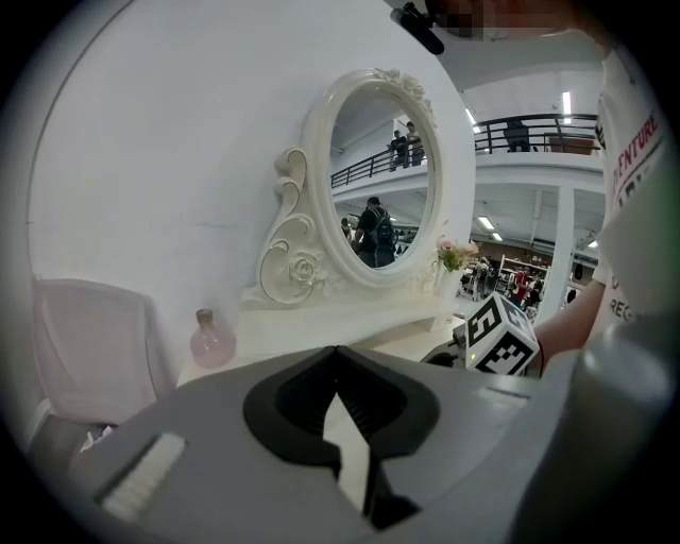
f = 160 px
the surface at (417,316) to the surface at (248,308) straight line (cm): 42.1
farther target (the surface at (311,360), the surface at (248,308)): surface at (248,308)
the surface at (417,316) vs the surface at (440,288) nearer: surface at (417,316)
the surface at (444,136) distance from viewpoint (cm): 46.0
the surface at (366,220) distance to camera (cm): 43.5
